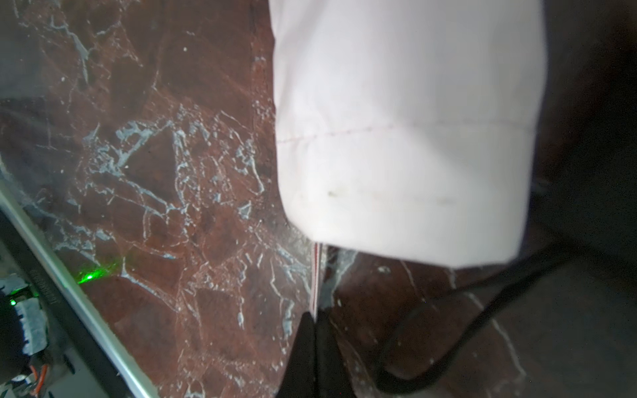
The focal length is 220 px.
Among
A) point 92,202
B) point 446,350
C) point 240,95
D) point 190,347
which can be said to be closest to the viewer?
point 446,350

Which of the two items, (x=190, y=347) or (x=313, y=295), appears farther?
(x=190, y=347)

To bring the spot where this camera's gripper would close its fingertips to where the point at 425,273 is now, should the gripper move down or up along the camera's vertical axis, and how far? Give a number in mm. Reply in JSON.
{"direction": "up", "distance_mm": 24}

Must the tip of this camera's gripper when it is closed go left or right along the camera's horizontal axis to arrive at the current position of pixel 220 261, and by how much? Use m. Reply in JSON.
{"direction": "left", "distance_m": 0.048}

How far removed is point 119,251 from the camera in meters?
0.14

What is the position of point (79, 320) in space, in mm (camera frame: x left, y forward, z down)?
(168, 160, 84)

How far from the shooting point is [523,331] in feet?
0.24

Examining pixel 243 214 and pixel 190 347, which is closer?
pixel 243 214

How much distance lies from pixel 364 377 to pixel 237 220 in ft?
0.28

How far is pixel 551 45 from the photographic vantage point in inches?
2.57

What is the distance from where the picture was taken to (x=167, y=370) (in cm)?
13.6

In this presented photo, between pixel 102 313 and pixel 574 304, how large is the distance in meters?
0.25

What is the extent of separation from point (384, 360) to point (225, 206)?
0.09 m

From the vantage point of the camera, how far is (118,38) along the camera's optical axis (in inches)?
5.02

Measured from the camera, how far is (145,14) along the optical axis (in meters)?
0.12

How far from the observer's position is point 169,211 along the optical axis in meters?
0.12

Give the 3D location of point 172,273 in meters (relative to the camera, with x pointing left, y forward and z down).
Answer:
(0.081, 0.128, 0.042)

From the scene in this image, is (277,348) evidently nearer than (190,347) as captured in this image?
Yes

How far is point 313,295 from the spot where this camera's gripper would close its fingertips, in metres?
0.01

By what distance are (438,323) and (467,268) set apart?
22mm

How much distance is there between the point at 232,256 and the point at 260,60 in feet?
0.28

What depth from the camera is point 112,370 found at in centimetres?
15.1

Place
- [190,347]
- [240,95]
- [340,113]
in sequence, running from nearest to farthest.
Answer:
[340,113], [240,95], [190,347]

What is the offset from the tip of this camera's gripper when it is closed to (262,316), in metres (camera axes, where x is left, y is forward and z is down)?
(0.025, 0.013, 0.004)

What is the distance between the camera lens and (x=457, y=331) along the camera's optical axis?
0.263 feet

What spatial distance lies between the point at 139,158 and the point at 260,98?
0.281 feet

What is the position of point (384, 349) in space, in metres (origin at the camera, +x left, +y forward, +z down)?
(-0.028, 0.089, 0.057)
